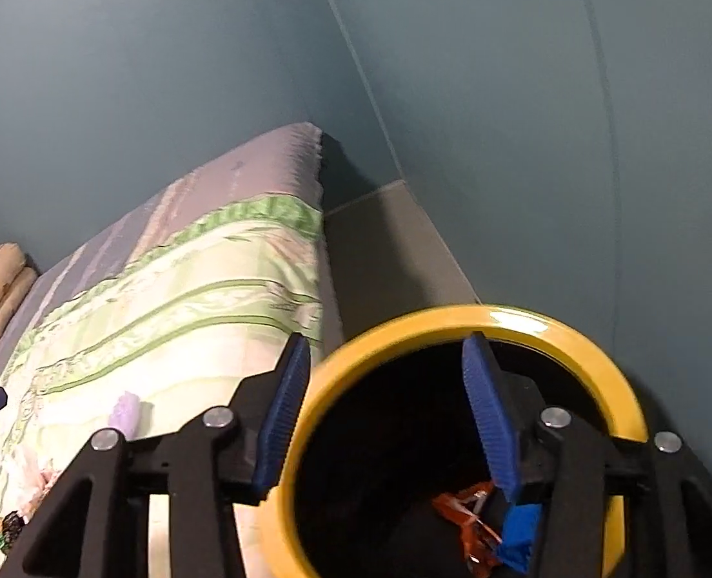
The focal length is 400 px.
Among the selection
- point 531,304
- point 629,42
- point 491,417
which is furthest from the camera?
point 531,304

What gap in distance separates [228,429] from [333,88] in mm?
1637

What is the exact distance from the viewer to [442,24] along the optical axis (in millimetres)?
386

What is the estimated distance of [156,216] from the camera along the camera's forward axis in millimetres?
1301

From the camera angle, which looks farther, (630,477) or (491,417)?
(491,417)

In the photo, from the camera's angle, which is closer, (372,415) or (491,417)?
(491,417)

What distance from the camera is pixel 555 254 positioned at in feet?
1.295

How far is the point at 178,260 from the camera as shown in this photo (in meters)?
0.711

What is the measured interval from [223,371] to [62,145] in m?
1.760

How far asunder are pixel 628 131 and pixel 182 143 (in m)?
1.717

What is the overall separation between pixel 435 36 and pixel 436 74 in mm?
87

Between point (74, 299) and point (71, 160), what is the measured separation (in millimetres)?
913

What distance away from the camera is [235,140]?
1554mm

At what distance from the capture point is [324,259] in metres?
0.779

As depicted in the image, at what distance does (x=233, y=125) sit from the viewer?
151.6cm

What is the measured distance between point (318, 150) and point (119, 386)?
1160mm

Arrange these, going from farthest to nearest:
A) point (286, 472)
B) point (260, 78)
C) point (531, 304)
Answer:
point (260, 78)
point (531, 304)
point (286, 472)

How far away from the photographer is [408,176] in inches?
58.66

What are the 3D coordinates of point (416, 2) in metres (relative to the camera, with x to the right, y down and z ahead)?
(0.075, -0.377, 0.421)

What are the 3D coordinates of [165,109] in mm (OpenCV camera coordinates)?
(-834, -732, 1426)

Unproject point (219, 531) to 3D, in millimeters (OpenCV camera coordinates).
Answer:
(-23, 41, 54)

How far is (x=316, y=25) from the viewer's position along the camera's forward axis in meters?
1.306

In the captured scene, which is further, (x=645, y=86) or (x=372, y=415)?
(x=372, y=415)
